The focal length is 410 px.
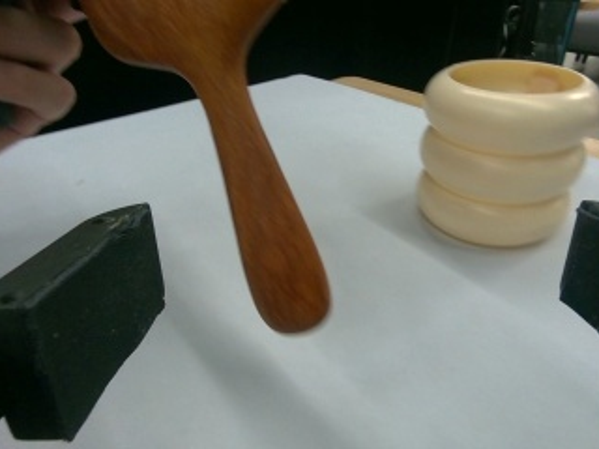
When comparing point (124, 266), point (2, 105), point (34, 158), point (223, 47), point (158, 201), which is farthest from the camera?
point (34, 158)

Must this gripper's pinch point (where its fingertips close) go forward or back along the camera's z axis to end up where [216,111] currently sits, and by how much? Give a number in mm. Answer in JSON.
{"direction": "forward", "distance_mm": 27}

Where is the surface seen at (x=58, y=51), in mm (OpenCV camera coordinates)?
(-99, -72, 175)

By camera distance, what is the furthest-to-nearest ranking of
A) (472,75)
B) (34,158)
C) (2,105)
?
1. (34,158)
2. (472,75)
3. (2,105)

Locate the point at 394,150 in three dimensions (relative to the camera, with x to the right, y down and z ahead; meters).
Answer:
(0.093, -0.072, 0.392)

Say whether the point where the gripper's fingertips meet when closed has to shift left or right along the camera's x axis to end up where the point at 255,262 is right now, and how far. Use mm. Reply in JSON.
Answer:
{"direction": "left", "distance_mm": 33}

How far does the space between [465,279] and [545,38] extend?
186.4cm

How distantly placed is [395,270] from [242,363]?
0.107 m

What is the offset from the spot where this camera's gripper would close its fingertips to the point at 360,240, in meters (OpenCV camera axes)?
(0.024, 0.004, 0.166)

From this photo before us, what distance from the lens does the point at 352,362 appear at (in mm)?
197

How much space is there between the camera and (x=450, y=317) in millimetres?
214

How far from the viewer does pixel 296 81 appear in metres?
0.616

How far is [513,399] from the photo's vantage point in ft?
0.564

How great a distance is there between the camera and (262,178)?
14.0 cm

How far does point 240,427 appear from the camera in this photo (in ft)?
0.575

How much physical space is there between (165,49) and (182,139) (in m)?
0.324

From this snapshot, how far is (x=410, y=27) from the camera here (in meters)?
1.164

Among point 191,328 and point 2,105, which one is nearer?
point 2,105

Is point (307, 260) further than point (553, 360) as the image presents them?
No

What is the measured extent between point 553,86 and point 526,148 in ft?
0.265

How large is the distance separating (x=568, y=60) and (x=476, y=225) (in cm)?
399.9

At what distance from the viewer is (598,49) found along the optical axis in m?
2.651

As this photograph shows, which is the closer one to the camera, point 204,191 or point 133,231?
point 133,231

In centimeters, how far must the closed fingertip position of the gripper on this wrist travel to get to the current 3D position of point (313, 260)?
3.7

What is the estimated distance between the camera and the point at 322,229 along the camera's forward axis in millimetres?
292

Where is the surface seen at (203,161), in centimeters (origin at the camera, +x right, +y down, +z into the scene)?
(-9.1, -6.0, 39.8)

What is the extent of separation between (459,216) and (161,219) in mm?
216
